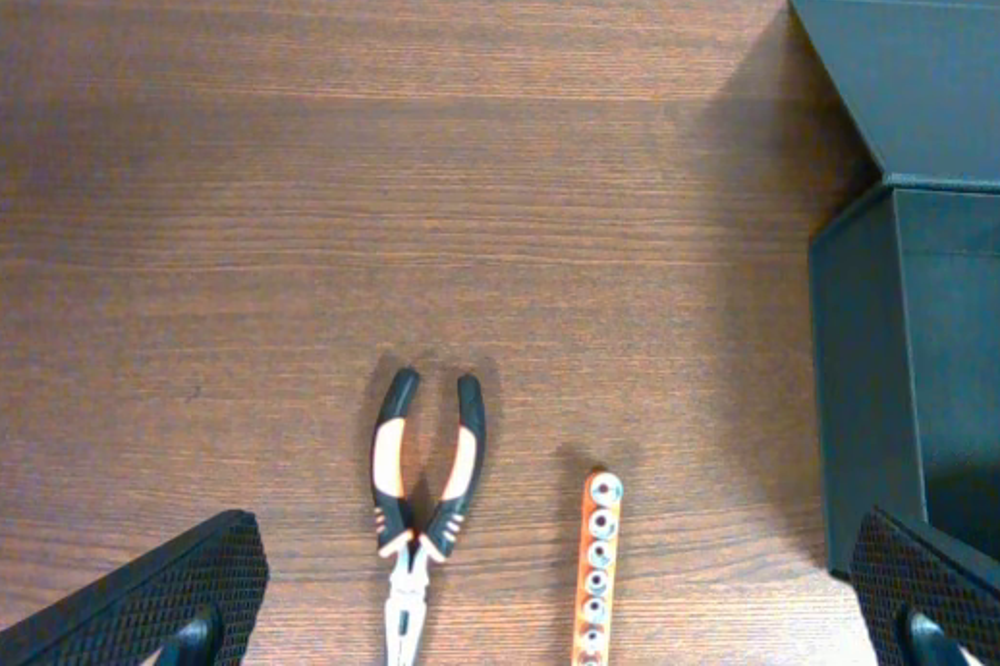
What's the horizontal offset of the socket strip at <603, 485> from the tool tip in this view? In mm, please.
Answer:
Right: 20mm.
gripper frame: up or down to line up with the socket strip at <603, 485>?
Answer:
Down.
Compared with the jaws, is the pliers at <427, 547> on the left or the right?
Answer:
Left.
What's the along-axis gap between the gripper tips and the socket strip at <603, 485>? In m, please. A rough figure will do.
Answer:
0.17m.
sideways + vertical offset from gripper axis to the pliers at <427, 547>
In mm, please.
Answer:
Left: 65mm; down: 158mm.
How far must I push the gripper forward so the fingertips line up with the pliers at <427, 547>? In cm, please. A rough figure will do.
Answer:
15cm.
